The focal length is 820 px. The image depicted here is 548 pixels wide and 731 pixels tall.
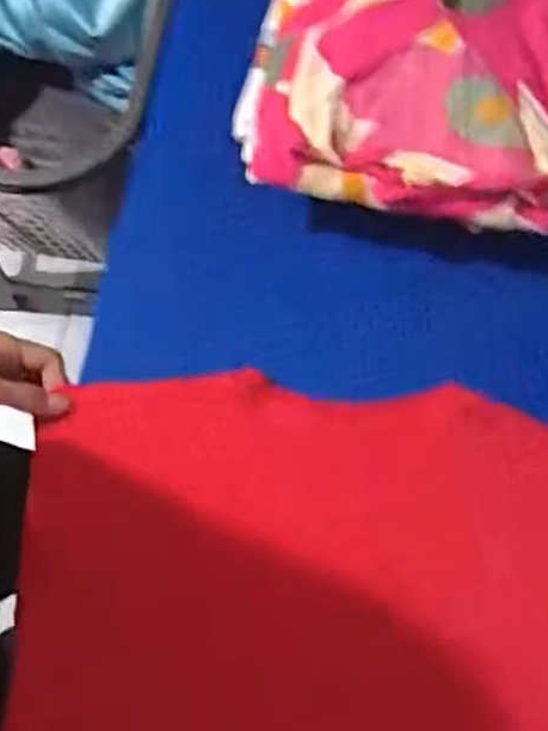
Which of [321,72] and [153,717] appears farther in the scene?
[153,717]

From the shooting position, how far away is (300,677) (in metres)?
0.674

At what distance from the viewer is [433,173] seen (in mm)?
535

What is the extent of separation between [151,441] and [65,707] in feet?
0.805

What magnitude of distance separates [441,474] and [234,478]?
0.143m

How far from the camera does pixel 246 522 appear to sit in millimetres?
587

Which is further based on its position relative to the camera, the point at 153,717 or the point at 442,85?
the point at 153,717

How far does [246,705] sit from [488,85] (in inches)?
19.66

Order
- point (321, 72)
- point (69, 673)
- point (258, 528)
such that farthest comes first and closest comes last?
point (69, 673) > point (258, 528) > point (321, 72)

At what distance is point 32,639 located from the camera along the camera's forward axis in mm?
644

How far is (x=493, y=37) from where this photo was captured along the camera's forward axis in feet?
1.889

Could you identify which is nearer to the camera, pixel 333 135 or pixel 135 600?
pixel 333 135

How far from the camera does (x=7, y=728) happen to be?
62.0cm

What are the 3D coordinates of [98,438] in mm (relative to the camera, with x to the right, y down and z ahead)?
(-121, 51, 555)

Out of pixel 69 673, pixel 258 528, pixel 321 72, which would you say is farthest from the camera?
pixel 69 673

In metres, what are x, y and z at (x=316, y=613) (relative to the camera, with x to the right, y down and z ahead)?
(0.036, 0.211, 0.693)

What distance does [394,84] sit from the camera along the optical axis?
540mm

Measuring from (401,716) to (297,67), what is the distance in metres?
0.509

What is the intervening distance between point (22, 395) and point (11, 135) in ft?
1.826

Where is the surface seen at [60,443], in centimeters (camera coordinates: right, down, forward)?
(-14.4, 5.3, 54.3)

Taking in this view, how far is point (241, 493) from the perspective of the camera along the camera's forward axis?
0.582 metres

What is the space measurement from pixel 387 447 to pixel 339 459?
0.034 meters

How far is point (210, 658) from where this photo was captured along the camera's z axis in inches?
26.29
